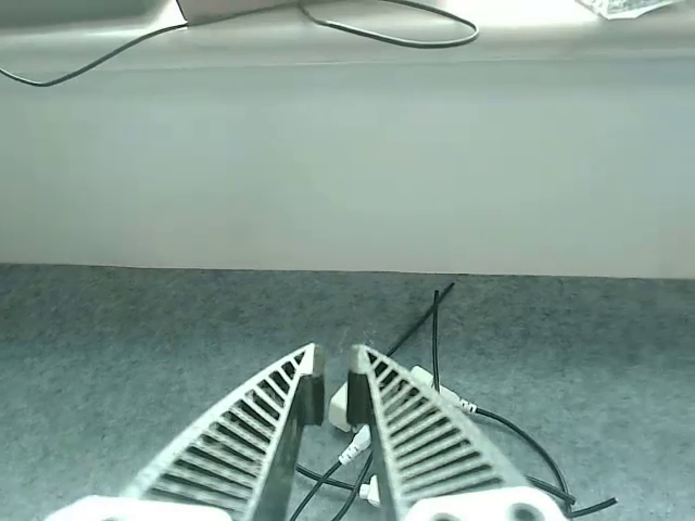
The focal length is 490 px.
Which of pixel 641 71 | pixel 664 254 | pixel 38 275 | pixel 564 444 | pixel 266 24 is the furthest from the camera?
pixel 38 275

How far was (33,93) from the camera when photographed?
38.6 centimetres

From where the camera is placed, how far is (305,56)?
12.38 inches

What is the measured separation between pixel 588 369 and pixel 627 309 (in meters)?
0.081

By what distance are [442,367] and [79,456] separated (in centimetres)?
31.3

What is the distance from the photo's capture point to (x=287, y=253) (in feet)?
1.674

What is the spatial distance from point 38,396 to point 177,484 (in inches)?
17.91

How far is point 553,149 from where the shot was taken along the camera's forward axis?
0.397 metres

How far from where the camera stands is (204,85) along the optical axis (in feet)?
1.218

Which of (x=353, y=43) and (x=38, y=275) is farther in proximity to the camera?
(x=38, y=275)

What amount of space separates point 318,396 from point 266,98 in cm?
31.0

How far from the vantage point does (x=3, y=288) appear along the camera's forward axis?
536mm

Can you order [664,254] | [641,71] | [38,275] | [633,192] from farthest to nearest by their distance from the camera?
[38,275] > [664,254] > [633,192] > [641,71]

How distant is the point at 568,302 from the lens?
1.545 feet

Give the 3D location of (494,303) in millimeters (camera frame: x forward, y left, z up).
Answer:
(476, -130, -41)

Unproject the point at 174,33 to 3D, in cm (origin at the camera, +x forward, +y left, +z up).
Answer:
(30.8, 11.7, 14.3)

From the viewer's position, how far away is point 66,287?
52.9 cm

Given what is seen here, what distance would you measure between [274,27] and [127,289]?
0.341 metres

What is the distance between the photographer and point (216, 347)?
465 mm

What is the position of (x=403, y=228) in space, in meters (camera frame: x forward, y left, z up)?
(0.474, -0.041, 0.032)

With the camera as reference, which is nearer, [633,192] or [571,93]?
[571,93]

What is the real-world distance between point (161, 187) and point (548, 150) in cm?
34.2
